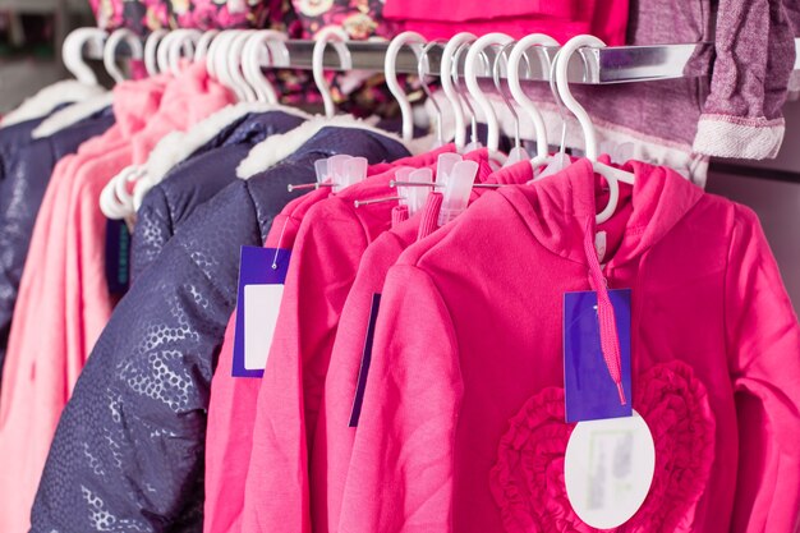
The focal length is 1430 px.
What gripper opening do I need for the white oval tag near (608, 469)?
62 millimeters
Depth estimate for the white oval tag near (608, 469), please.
989 millimeters
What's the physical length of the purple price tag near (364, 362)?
87 millimeters
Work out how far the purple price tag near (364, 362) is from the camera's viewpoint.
925 millimeters
